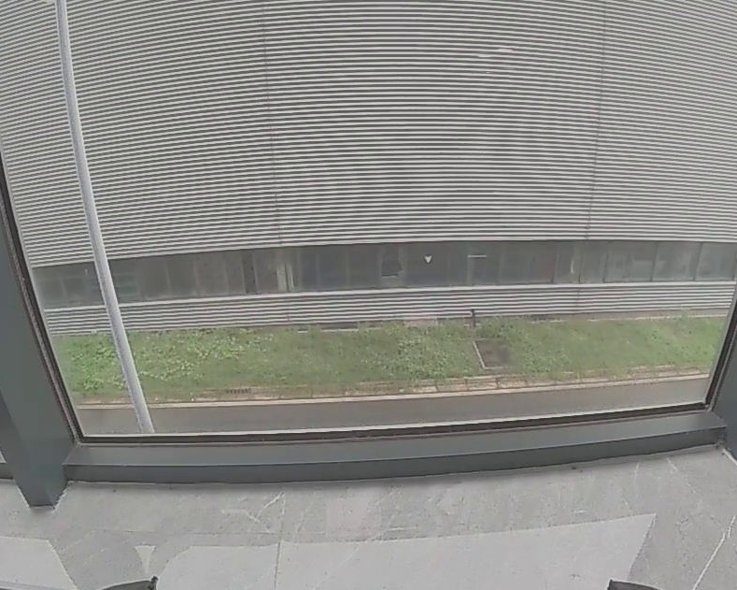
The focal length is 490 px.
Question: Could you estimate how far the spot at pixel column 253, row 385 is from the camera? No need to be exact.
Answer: 35 inches

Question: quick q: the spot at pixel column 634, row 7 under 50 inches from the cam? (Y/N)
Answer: Y

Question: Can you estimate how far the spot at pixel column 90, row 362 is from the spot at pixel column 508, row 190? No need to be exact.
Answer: 33 inches

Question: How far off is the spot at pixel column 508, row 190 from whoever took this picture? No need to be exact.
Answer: 31 inches

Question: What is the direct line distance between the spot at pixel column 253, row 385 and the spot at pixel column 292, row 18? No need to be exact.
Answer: 25 inches

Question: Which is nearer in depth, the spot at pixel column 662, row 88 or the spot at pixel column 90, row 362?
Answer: the spot at pixel column 662, row 88

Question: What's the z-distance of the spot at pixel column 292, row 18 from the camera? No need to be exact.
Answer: 26 inches

